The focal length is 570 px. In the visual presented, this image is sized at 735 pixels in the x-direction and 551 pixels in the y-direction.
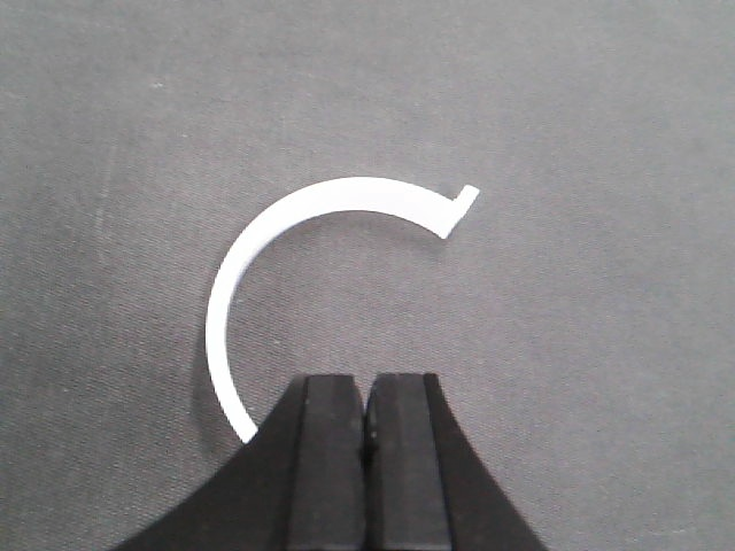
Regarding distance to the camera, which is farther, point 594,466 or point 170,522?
point 594,466

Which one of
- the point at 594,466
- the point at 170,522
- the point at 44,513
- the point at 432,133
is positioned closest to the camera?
the point at 170,522

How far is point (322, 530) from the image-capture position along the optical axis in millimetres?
68

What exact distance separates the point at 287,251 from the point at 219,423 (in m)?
0.092

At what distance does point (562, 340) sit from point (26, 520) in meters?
0.272

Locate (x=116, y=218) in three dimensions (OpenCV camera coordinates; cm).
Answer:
(-12.1, -1.6, 29.0)

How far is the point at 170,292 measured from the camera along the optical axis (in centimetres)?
28.2

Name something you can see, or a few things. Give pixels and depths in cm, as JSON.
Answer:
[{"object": "dark grey felt-like tabletop", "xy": [575, 343], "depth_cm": 32.0}, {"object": "white C-shaped PVC pipe strip", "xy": [346, 194], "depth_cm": 31.3}]

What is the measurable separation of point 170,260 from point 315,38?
0.172 metres

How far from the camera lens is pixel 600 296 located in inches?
13.21

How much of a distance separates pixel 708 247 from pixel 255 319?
0.292m

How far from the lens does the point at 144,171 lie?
303 millimetres

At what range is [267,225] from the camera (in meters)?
0.300

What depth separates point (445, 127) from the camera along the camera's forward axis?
0.357 meters

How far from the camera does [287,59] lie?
1.151 feet

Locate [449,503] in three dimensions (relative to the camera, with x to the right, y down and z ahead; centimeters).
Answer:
(1.2, 3.2, 7.3)

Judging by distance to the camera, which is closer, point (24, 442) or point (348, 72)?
point (24, 442)

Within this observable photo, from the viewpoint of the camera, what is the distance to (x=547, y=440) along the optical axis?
0.969ft
